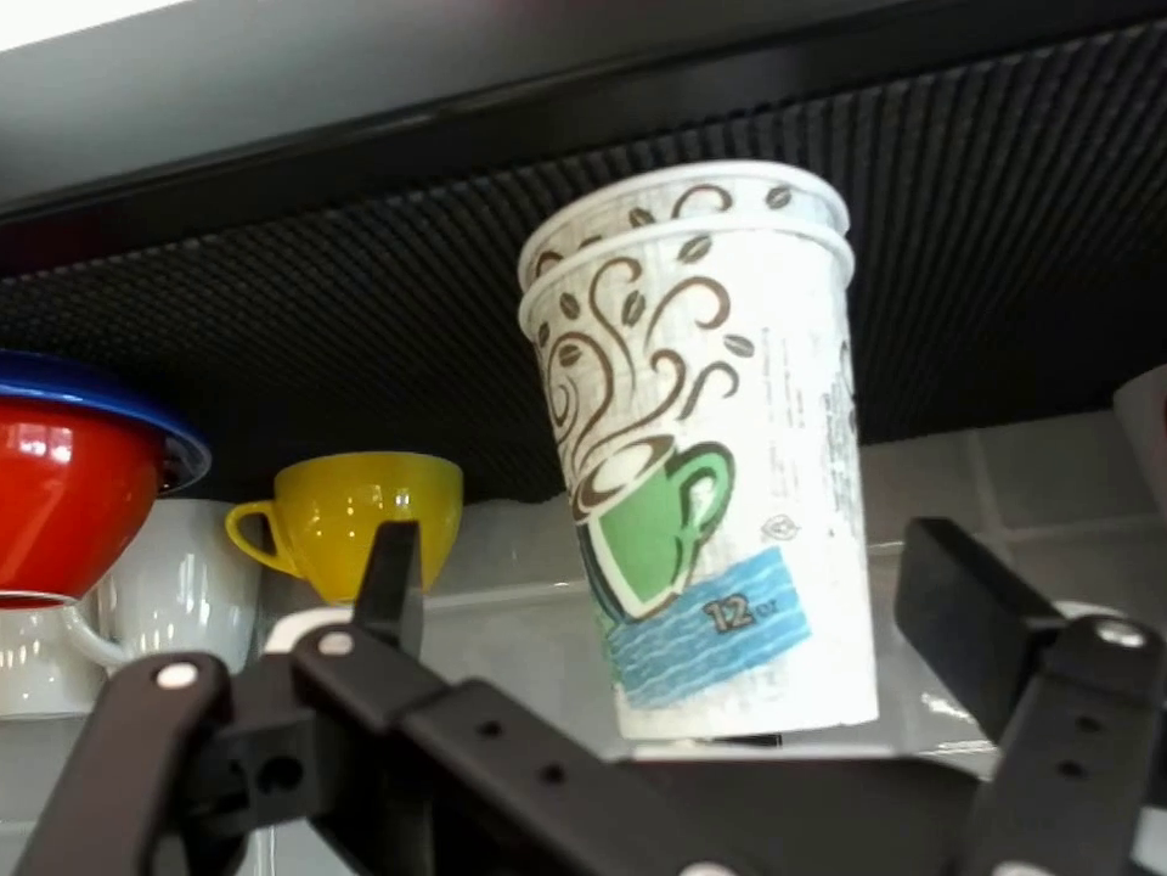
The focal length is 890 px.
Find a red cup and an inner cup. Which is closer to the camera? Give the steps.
Red cup: pixel (6, 500), depth ≈ 26.8 cm
Inner cup: pixel (676, 208), depth ≈ 20.3 cm
Comparison: 20.3 < 26.8
Closer to the camera: inner cup
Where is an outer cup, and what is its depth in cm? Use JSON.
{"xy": [794, 464], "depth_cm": 19.7}
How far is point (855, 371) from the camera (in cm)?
35.1
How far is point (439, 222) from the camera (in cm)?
21.7
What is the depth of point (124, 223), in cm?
20.8
